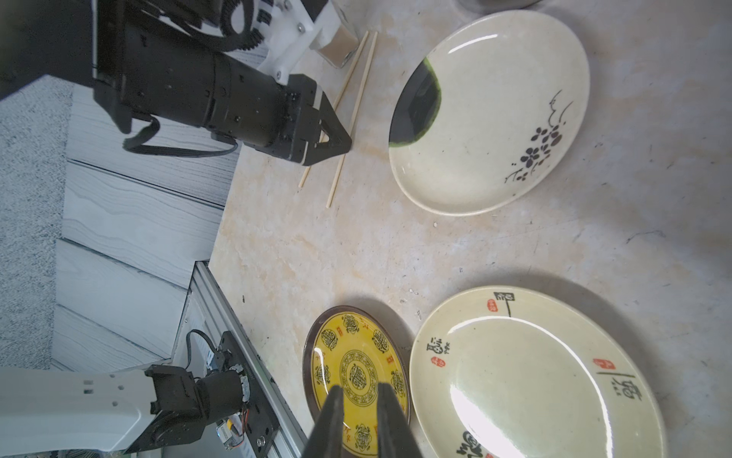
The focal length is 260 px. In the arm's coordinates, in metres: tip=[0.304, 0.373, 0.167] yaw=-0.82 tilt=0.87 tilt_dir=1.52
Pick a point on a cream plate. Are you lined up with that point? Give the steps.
Cream plate: at (524, 382)
Where the gripper would land if lowered vertically: (478, 329)
Error right in the image ≈ 0.029 m
Error up in the image ≈ -0.033 m
Image right, in the arm's axes = (cos(yaw), sin(yaw)) = (cos(-0.82), sin(-0.82)) = (0.682, -0.731)
Image up, in the arm's axes = (-sin(yaw), cos(yaw)) = (0.731, 0.682)
Move = error right · image right + error up · image up = 0.029 · (0.682, -0.731) + (-0.033) · (0.731, 0.682) = (-0.004, -0.044) m
Target = tip + move = (0.304, 0.373) + (-0.004, -0.044) = (0.300, 0.329) m
Length of the move = √((-0.004)² + (-0.044)²) = 0.044 m
Lined up (within 0.02 m)? 0.044 ≥ 0.02, so no
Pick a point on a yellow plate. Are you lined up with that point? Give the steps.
Yellow plate: at (352, 358)
Where the gripper would land if lowered vertically: (478, 329)
Error right in the image ≈ -0.138 m
Error up in the image ≈ -0.048 m
Image right, in the arm's axes = (cos(yaw), sin(yaw)) = (cos(-0.82), sin(-0.82)) = (0.682, -0.731)
Image up, in the arm's axes = (-sin(yaw), cos(yaw)) = (0.731, 0.682)
Move = error right · image right + error up · image up = -0.138 · (0.682, -0.731) + (-0.048) · (0.731, 0.682) = (-0.129, 0.068) m
Target = tip + move = (0.304, 0.373) + (-0.129, 0.068) = (0.175, 0.441) m
Length of the move = √((-0.129)² + 0.068²) = 0.146 m
Lined up (within 0.02 m)? 0.146 ≥ 0.02, so no
